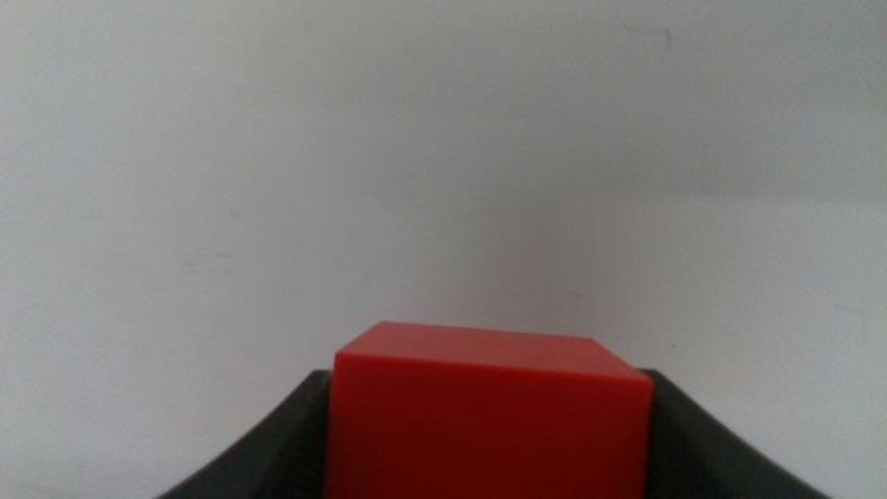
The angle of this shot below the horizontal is 80°.
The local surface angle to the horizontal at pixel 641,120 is 0°.
